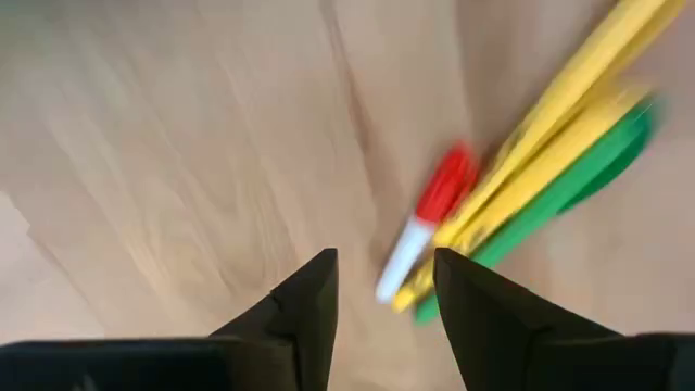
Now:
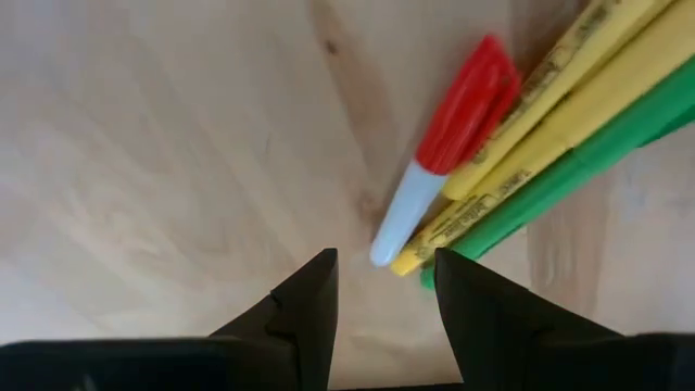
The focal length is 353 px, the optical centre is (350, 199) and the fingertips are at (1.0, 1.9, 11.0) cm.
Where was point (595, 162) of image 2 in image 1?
[531, 223]
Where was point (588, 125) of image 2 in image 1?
[521, 200]
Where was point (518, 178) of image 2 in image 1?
[481, 232]
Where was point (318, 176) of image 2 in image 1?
[342, 226]
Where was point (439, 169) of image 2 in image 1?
[431, 218]
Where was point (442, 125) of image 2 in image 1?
[433, 191]
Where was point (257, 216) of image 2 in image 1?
[292, 255]
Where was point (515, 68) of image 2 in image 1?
[474, 162]
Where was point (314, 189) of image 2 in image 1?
[338, 236]
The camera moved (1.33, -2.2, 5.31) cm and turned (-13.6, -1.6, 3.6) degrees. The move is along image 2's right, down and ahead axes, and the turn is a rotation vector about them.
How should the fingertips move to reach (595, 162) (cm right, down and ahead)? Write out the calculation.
Match in image 1: (531, 223)
Lens distortion: small
Corrected for the turn = (531, 223) rotated by (13.6, 1.6, -3.6) degrees = (545, 126)
Disparity in x = 545 - 595 = -50 px
Pixels from centre = 545 - 350 = 195 px
Depth = (focal length * move right - pixels from centre * move ahead) / disparity = (353 * 1.33 - 195 * 5.31) / (-50) = (469.49 - 1035.45) / (-50) = -565.96 / (-50) = 11.3 cm
Right of the camera = (x - centre x) * depth / focal length = (595 - 350) * 11.3 / 353 = 7.8 cm
Down from the camera = (y - centre y) * depth / focal length = (162 - 199) * 11.3 / 353 = -1.2 cm
Offset = (right, down, depth) - fingertips = (7.8, -1.2, 11.3) - (1.0, 1.9, 11.0) = (6.8, -3.1, 0.3) cm
Would the fingertips close on that exact spot? no
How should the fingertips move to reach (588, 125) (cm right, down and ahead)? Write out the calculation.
Match in image 1: (521, 200)
Lens distortion: small
Corrected for the turn = (521, 200) rotated by (13.6, 1.6, -3.6) degrees = (536, 102)
Disparity in x = 536 - 588 = -52 px
Pixels from centre = 536 - 350 = 186 px
Depth = (focal length * move right - pixels from centre * move ahead) / disparity = (353 * 1.33 - 186 * 5.31) / (-52) = (469.49 - 987.66) / (-52) = -518.17 / (-52) = 10.0 cm
Right of the camera = (x - centre x) * depth / focal length = (588 - 350) * 10.0 / 353 = 6.7 cm
Down from the camera = (y - centre y) * depth / focal length = (125 - 199) * 10.0 / 353 = -2.1 cm
Offset = (right, down, depth) - fingertips = (6.7, -2.1, 10.0) - (1.0, 1.9, 11.0) = (5.7, -4.0, -1.0) cm
Would the fingertips close on that exact spot? no
